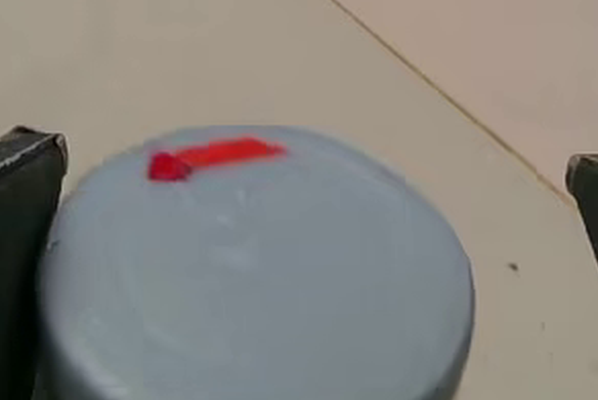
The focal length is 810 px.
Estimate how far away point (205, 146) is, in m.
0.10
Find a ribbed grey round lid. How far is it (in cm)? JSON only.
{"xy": [259, 312], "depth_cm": 8.0}
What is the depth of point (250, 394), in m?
0.07
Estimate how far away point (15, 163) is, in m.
0.08
